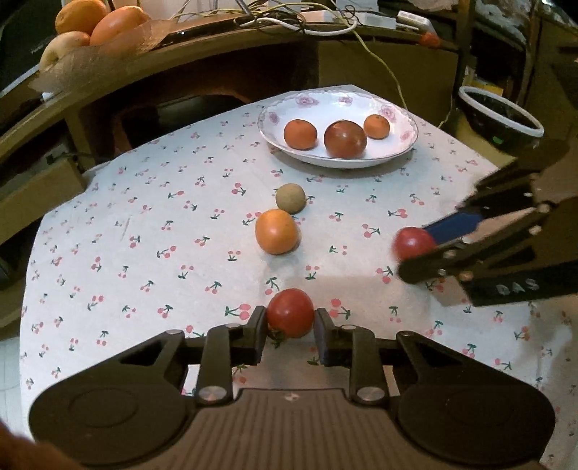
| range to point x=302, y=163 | 27.6cm |
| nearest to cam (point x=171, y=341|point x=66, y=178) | point x=171, y=341 |
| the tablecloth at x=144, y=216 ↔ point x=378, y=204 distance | 22.6cm |
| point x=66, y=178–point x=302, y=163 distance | 31.3cm |
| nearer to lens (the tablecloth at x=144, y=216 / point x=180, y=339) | point x=180, y=339 |
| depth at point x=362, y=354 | 8.3cm |
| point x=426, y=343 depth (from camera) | 8.4cm |
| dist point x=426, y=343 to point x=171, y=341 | 9.1cm |
